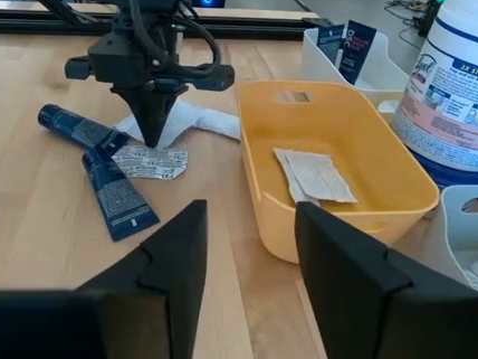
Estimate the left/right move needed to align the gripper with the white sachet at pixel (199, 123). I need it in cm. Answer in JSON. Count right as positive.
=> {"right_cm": -4.1}
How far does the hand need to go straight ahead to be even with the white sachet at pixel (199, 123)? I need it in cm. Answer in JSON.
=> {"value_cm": 35.8}
